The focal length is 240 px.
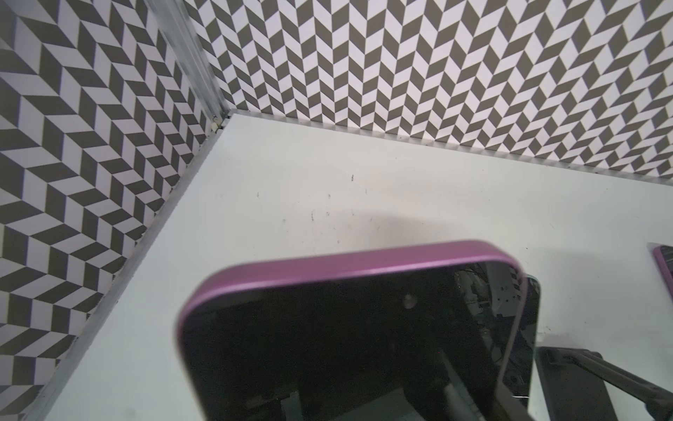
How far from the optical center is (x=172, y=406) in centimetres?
23.5

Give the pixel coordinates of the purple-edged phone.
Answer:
(346, 328)

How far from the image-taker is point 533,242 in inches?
14.18

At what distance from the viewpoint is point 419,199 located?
38.1cm

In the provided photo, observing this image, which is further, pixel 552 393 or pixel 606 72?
pixel 606 72

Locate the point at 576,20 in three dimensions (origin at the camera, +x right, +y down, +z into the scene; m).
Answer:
(0.271, -0.251, 0.300)

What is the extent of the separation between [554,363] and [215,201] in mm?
482

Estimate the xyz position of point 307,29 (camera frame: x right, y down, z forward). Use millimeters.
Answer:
(-80, -279, 350)

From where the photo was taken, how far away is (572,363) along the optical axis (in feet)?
0.876

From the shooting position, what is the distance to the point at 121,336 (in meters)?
0.262

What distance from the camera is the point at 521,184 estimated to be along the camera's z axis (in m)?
0.412

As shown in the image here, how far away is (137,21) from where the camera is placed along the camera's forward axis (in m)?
0.312

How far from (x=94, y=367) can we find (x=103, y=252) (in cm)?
13.7

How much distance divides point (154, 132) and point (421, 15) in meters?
0.421

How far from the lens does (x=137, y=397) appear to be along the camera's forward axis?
237 mm

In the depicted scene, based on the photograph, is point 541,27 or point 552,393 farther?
point 541,27

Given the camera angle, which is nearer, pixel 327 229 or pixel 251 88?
pixel 327 229

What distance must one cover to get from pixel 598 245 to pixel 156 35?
72.3 cm
